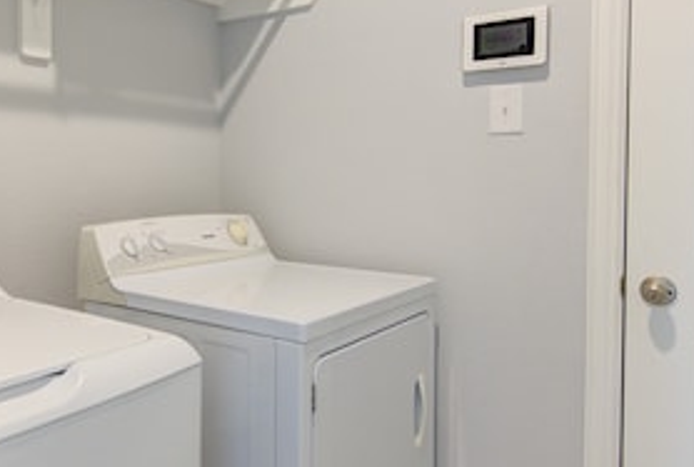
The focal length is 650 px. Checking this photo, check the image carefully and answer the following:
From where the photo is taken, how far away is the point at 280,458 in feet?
4.07

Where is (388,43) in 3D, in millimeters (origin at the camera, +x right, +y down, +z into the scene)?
(96, -540, 1857)

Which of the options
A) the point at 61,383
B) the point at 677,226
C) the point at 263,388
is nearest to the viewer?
the point at 61,383

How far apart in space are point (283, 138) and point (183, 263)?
575 millimetres

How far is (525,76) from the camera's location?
1.70 meters

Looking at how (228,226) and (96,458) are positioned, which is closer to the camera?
(96,458)

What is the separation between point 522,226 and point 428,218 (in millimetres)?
237

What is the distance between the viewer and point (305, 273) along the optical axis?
5.94 feet

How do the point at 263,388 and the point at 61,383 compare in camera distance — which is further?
the point at 263,388

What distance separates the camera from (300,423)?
4.02 feet

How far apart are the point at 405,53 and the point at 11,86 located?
1058 millimetres

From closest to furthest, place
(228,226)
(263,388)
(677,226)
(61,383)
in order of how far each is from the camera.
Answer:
(61,383)
(263,388)
(677,226)
(228,226)

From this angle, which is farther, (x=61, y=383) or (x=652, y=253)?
(x=652, y=253)

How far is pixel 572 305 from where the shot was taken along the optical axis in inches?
67.3

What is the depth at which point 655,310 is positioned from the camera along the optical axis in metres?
1.65

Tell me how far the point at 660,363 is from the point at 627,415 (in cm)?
15

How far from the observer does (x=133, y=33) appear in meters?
1.76

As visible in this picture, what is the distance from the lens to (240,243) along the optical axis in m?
1.92

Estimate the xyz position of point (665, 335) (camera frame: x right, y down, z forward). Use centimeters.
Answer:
(67, 22, 165)

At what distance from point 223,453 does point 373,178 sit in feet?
2.99

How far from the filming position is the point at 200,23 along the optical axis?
2031 millimetres

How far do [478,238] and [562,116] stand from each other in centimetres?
36

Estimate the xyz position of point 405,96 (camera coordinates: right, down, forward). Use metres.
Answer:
(0.14, -0.39, 1.85)
